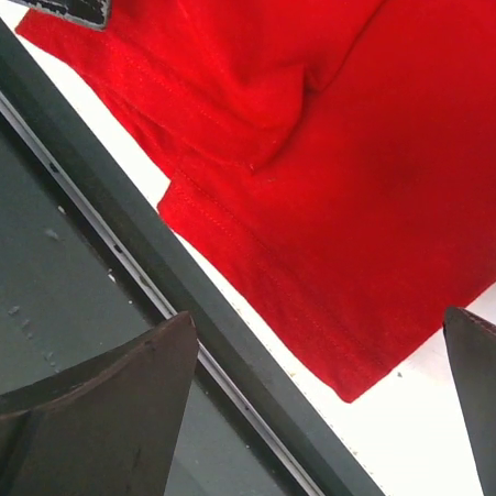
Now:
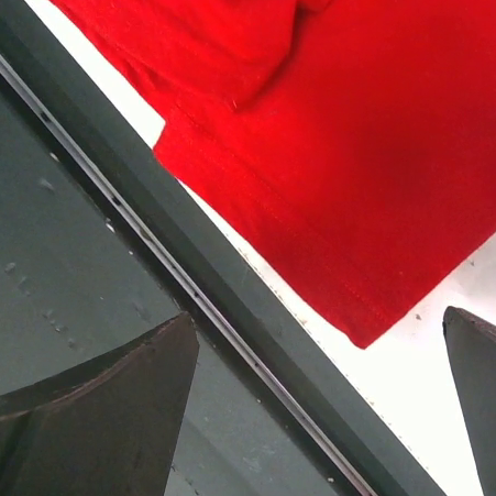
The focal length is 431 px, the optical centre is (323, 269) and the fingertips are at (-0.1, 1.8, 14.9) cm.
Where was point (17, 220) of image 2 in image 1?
[22, 266]
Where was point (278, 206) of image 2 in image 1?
[273, 266]
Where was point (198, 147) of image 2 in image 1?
[199, 207]
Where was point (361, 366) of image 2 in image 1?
[347, 421]
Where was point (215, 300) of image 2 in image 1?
[207, 345]
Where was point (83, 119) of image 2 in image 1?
[89, 172]
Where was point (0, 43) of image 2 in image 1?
[16, 101]
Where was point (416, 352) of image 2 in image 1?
[399, 407]
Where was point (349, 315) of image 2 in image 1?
[337, 370]
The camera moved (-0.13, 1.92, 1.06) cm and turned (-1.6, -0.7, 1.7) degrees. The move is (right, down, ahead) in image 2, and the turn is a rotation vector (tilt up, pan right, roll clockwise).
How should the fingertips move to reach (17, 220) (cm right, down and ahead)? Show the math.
Match in image 1: (22, 266)
Lens distortion: small
Without the rotation = (22, 266) rotated by (1.6, 0.7, -1.7) degrees = (30, 263)
Parallax in y = 263 - 220 = 43 px
Pixels from centre = 263 - 269 = -6 px
Depth = (focal length * move down - pixels from centre * move ahead) / parallax = (431 * 1.92 - (-6) * 1.06) / 43 = (827.52 - (-6.36)) / 43 = 833.88 / 43 = 19.4 cm
Right of the camera = (x - centre x) * depth / focal length = (17 - 323) * 19.4 / 431 = -13.8 cm
Down from the camera = (y - centre y) * depth / focal length = (220 - 269) * 19.4 / 431 = -2.2 cm
Offset = (right, down, depth) - fingertips = (-13.8, -2.2, 19.4) - (-0.1, 1.8, 14.9) = (-13.7, -4.0, 4.5) cm
Between the fingers? no
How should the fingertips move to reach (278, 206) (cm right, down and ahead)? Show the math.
Match in image 1: (273, 266)
Lens distortion: small
Without the rotation = (273, 266) rotated by (1.6, 0.7, -1.7) degrees = (278, 255)
Parallax in y = 255 - 206 = 49 px
Pixels from centre = 255 - 269 = -14 px
Depth = (focal length * move down - pixels from centre * move ahead) / parallax = (431 * 1.92 - (-14) * 1.06) / 49 = (827.52 - (-14.84)) / 49 = 842.36 / 49 = 17.2 cm
Right of the camera = (x - centre x) * depth / focal length = (278 - 323) * 17.2 / 431 = -1.8 cm
Down from the camera = (y - centre y) * depth / focal length = (206 - 269) * 17.2 / 431 = -2.5 cm
Offset = (right, down, depth) - fingertips = (-1.8, -2.5, 17.2) - (-0.1, 1.8, 14.9) = (-1.7, -4.3, 2.3) cm
Between the fingers? no
